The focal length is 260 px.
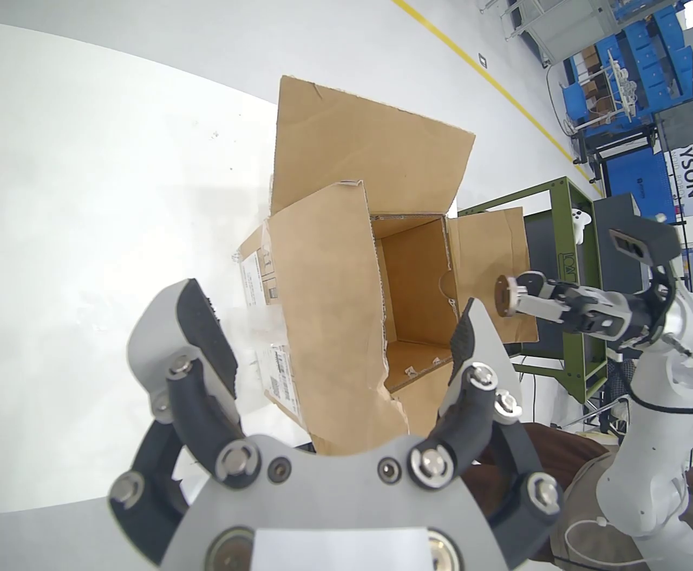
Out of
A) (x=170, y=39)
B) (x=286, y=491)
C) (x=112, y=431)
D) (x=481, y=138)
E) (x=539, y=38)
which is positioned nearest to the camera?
(x=286, y=491)

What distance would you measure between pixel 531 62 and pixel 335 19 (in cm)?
364.1

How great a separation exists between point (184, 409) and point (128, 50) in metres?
1.379

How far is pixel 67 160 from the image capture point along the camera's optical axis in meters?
0.293

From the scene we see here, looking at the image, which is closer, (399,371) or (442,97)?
(399,371)

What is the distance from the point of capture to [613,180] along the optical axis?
3.509 metres

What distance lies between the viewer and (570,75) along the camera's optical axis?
3494 millimetres

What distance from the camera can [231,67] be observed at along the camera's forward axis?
1046 millimetres

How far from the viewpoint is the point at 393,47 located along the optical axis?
165.3 cm

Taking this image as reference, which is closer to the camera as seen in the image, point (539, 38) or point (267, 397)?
point (267, 397)

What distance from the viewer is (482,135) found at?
2220 millimetres

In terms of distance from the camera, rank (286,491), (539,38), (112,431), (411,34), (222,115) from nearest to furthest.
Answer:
(286,491), (112,431), (222,115), (411,34), (539,38)

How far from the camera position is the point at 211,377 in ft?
0.272

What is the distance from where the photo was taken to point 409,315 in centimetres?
52.7

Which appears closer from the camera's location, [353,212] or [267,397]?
[353,212]

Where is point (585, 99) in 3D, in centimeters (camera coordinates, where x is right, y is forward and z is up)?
(336.3, 310.6, 255.2)

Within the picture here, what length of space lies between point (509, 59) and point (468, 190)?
2324 mm

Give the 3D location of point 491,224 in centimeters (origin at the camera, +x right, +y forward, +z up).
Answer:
(25.8, 42.0, 10.7)

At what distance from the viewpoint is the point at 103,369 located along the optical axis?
29.9 centimetres

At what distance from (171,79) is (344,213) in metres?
0.401

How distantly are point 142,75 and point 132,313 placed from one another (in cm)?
33.9

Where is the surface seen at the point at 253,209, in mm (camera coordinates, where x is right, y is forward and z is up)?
(-135, 420, 131)

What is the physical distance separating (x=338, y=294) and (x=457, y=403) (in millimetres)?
134
